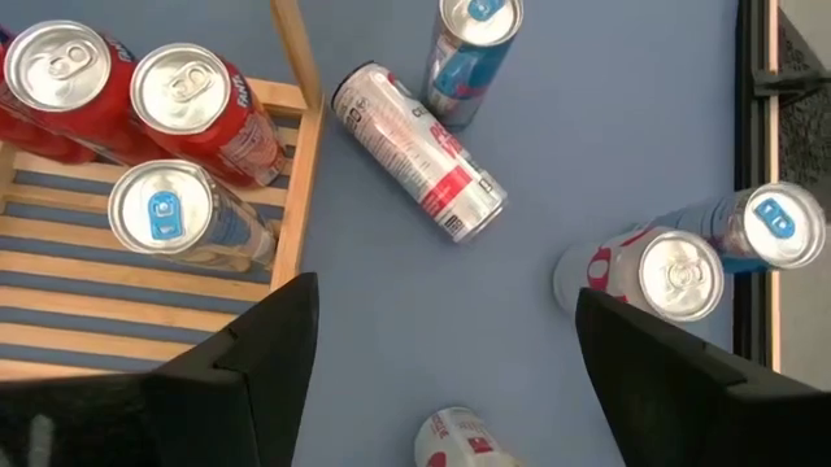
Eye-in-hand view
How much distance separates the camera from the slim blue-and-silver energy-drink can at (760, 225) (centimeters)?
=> Measured from the camera, the slim blue-and-silver energy-drink can at (760, 225) is 24.8 centimeters away.
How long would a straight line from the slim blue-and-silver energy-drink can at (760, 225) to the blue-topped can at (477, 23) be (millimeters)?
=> The Euclidean distance from the slim blue-and-silver energy-drink can at (760, 225) to the blue-topped can at (477, 23) measures 206 millimeters.
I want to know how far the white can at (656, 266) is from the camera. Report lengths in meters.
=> From the viewpoint of this photo, the white can at (656, 266) is 0.251 meters away.
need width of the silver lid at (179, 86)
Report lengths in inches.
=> The silver lid at (179, 86) has a width of 2.1 inches.
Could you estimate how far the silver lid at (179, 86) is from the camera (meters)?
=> The z-distance from the camera to the silver lid at (179, 86) is 0.236 meters.
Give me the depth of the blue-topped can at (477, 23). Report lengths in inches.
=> The camera is separated from the blue-topped can at (477, 23) by 10.0 inches.
